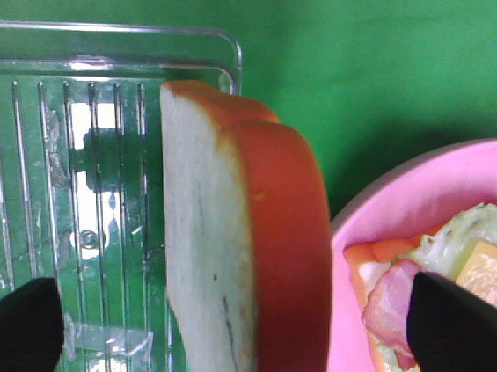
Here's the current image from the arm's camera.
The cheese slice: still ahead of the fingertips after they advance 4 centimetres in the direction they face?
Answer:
Yes.
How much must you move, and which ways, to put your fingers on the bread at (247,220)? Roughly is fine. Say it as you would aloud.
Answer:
Zero centimetres to the right, three centimetres up, two centimetres back.
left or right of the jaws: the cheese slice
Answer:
Right.
